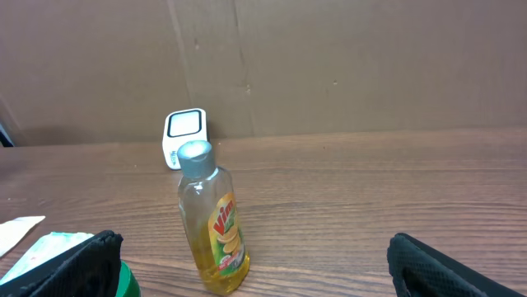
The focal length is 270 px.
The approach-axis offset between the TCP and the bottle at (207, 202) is 12.6 centimetres.
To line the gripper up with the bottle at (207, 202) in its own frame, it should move 4.9 centimetres left and 7.4 centimetres down.
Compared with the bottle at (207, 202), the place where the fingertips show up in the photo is lower.
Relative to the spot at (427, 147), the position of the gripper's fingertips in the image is lower.
